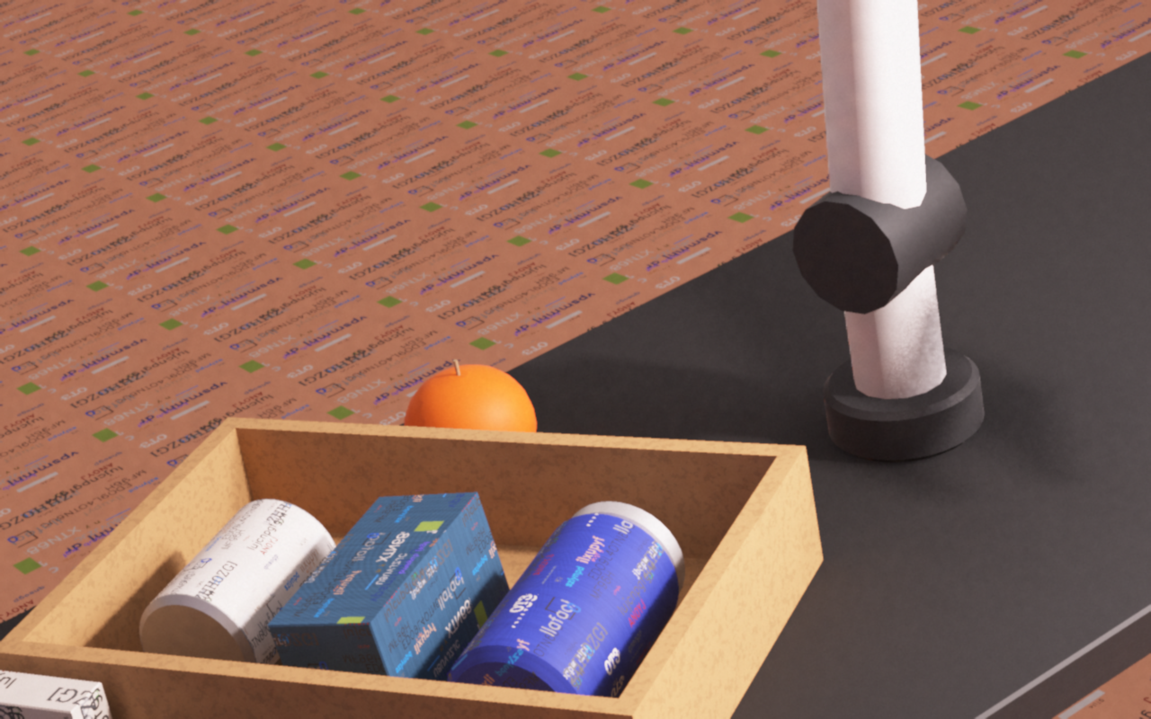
depth to the surface at column 771, row 465: 1.44m
the surface at column 587, row 105 vs the jar at column 581, row 608 farther: The surface at column 587, row 105
lens-to-box at column 397, row 591 distance: 1.36m
more distant: the can at column 237, row 586 or the surface at column 62, row 576: The surface at column 62, row 576
Euclidean the can at column 237, row 586–the box at column 397, row 591: 0.12m
